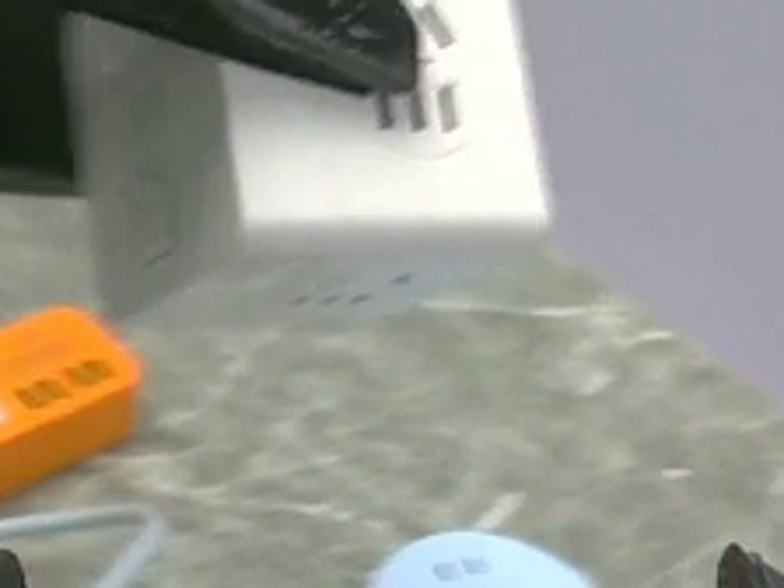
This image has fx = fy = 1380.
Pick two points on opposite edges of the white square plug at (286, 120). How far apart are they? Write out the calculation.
Actual span ≈ 7.9 cm
Edge pixels: (78, 153), (527, 83)
Span in the image = √((527 - 78)² + (153 - 83)²) = 454 px
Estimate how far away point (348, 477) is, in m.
0.557
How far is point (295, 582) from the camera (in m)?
0.510
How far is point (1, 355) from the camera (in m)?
0.510
